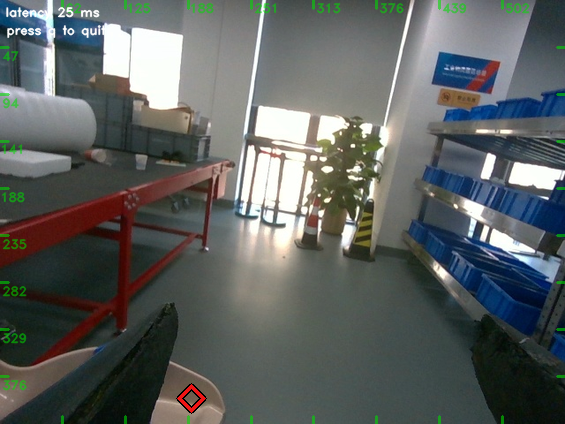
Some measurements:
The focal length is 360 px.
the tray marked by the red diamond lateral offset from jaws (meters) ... 0.116 to the left
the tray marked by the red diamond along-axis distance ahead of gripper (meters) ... 0.152
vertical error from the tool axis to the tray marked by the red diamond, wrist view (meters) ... 0.286 down
